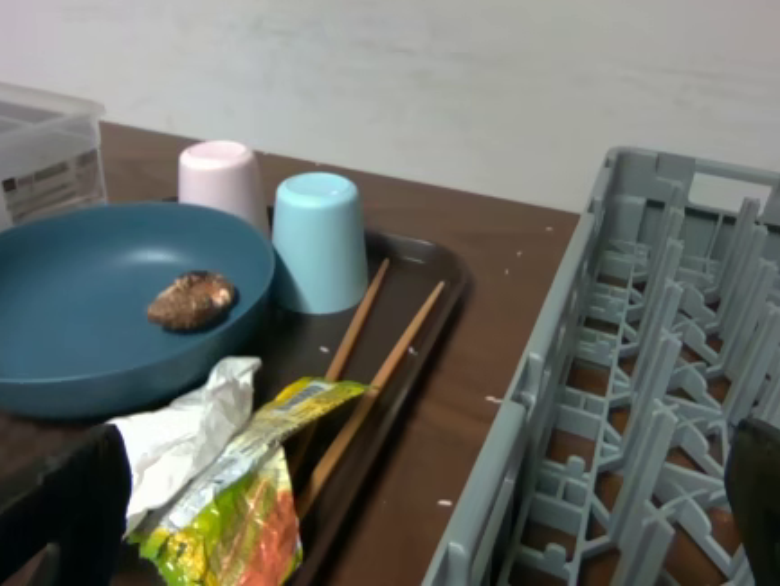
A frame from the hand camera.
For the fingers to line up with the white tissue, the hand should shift 4.6 in to the left.
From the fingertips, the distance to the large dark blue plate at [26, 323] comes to 15.1 in.
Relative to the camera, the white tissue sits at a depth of 10.5 in.
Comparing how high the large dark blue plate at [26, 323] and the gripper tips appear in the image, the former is higher.
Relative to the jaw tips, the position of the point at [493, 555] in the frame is lower.
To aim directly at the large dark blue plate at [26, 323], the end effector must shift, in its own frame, down.
